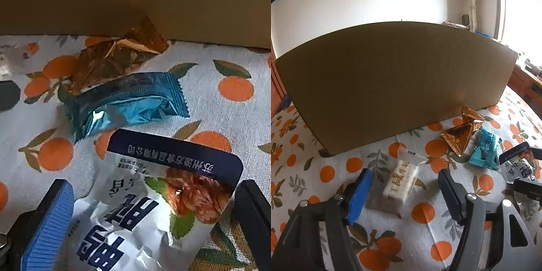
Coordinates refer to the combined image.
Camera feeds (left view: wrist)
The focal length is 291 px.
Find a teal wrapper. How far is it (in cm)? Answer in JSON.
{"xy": [128, 107], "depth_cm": 14.8}
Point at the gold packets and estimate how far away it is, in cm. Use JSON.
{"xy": [114, 56], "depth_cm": 16.7}
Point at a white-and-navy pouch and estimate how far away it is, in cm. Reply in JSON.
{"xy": [156, 220], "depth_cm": 10.2}
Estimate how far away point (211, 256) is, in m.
0.11
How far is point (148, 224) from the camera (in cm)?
10.1
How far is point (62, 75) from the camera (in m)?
0.19
